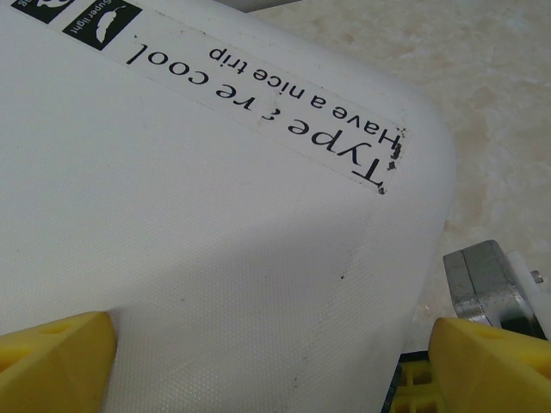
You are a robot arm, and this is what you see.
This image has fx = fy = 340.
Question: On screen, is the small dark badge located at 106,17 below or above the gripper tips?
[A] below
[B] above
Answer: B

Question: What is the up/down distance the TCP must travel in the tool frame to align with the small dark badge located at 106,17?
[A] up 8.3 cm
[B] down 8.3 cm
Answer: A

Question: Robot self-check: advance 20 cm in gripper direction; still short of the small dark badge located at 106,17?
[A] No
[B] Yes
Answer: A

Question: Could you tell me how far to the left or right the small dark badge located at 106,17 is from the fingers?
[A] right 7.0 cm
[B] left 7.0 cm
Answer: B

